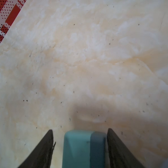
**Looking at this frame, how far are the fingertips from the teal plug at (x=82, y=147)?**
1.4 cm.

